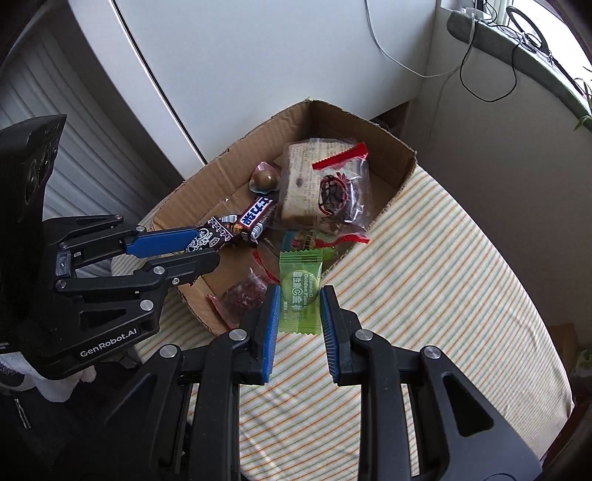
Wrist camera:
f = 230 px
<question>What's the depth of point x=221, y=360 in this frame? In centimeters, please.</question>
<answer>It's roughly 6.4 cm from the lens.</answer>
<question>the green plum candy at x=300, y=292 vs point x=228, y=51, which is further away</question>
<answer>I think point x=228, y=51.</answer>
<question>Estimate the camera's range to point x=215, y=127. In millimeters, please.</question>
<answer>Its depth is about 282 mm.</answer>
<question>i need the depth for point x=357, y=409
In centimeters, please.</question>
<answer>Approximately 16.9 cm.</answer>
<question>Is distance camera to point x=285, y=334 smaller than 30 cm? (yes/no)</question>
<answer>yes</answer>
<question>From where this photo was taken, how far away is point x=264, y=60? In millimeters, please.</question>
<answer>That's 240 mm.</answer>
